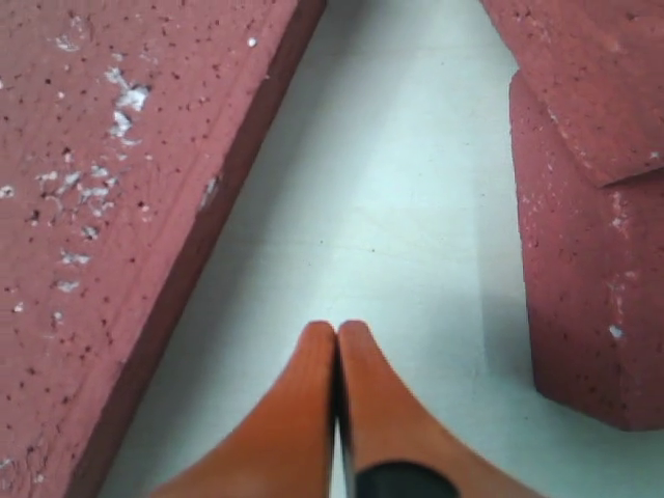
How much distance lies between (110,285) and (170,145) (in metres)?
0.037

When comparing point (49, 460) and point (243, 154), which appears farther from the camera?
point (243, 154)

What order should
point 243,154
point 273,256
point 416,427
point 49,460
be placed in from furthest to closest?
point 273,256 > point 243,154 > point 49,460 > point 416,427

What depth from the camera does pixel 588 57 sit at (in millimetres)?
119

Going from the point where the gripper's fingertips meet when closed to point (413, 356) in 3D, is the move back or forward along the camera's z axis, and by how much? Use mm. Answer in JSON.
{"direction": "forward", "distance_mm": 57}

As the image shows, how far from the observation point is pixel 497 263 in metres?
0.183

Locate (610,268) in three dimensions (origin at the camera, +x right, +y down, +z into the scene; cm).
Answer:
(7.5, 1.1, 13.7)

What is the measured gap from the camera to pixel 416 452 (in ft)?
0.219

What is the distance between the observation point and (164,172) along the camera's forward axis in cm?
12.7

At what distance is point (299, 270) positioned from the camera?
0.579 feet

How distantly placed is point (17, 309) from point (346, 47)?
134 mm

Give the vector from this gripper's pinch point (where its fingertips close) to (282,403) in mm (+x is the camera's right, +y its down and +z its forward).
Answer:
(-9, -4, -38)

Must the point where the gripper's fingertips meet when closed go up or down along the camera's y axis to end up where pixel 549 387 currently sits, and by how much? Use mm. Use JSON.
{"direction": "down", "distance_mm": 22}

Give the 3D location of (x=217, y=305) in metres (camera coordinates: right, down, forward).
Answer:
(-0.038, 0.027, 0.173)

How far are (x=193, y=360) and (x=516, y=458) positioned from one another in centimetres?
11.4

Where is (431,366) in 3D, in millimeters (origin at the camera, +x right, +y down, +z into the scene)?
(35, 49, 177)

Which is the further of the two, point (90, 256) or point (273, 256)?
point (273, 256)

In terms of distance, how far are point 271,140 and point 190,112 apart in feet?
0.174

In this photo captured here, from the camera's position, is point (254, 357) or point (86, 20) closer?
point (86, 20)

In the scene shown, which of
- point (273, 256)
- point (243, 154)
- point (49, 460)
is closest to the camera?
point (49, 460)

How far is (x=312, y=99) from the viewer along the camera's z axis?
18.4 centimetres

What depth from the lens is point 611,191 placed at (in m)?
0.139

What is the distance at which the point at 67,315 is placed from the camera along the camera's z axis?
12.1 centimetres

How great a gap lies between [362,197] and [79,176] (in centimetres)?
9.2

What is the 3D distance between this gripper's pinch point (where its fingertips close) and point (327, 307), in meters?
0.056

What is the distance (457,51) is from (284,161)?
7.6 cm

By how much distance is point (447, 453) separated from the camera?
6.7 cm
